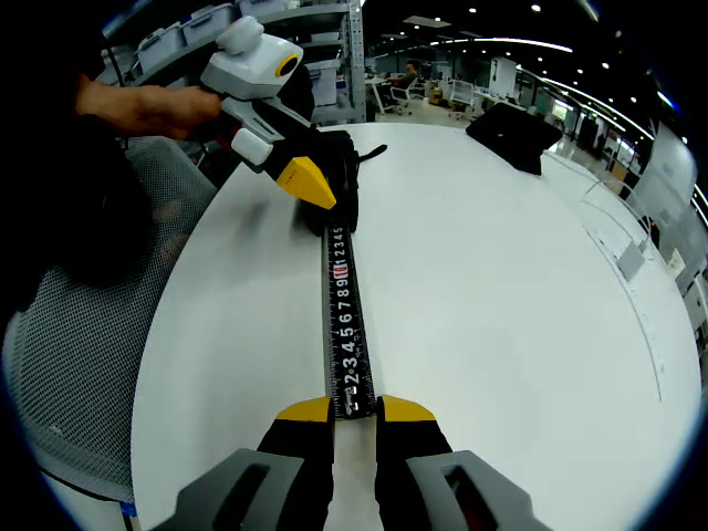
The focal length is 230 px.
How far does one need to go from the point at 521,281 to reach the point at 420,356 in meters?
0.13

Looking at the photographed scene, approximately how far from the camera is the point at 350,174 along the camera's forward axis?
0.606 feet

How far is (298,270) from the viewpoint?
19.5cm

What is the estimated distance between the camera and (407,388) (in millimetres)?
133

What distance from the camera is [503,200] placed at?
263 mm

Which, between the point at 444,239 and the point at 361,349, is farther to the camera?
the point at 444,239

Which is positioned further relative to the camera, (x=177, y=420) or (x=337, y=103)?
(x=337, y=103)

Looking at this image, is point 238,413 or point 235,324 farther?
point 235,324

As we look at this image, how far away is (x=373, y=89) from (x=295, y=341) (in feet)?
13.06

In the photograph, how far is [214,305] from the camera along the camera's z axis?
174mm

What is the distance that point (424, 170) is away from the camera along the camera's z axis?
30.5 cm

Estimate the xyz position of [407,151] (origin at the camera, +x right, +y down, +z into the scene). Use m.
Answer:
(0.088, -0.226, 0.355)

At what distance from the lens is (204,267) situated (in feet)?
0.67

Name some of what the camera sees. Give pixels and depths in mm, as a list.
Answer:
- blade (345, 321): 138 mm
- case (334, 166): 180 mm

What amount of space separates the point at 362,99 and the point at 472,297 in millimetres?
980

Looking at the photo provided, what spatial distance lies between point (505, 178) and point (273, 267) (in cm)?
37.5

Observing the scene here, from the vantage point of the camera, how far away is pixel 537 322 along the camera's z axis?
153 millimetres

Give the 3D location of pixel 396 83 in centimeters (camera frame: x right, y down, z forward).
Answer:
(69.7, -347.1, 297.2)
